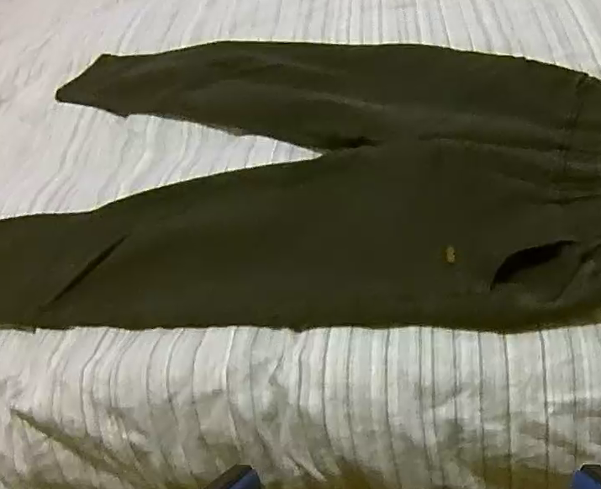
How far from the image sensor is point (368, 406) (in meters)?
0.460

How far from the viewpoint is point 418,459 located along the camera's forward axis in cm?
44.9

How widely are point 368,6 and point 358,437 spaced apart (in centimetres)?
73.4

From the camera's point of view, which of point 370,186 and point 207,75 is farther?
point 207,75

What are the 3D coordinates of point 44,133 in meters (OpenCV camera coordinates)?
(-0.423, -0.188, 0.959)

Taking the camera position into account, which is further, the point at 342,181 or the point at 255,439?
the point at 342,181

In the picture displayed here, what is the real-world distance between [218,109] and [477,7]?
417mm

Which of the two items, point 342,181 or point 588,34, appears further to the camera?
point 588,34

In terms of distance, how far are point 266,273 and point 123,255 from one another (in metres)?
0.172

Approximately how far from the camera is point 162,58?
0.989 m

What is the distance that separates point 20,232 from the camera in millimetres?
739

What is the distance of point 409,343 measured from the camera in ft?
1.572

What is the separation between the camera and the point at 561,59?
74.8 centimetres

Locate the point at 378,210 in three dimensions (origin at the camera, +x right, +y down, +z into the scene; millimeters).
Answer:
(73, -32, 589)

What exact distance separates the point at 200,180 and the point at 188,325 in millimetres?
201

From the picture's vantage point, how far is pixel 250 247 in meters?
0.605

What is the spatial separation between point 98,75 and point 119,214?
0.438 m

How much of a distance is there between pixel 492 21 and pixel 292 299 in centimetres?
55.7

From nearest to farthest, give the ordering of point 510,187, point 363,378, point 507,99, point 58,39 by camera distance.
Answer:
1. point 363,378
2. point 510,187
3. point 507,99
4. point 58,39

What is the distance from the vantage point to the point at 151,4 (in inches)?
47.07

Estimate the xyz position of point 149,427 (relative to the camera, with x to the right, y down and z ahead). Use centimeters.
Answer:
(-13.4, 15.2, 51.4)

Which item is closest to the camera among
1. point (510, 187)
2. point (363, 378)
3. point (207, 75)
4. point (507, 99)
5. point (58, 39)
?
point (363, 378)

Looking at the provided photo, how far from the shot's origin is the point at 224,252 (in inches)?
23.99
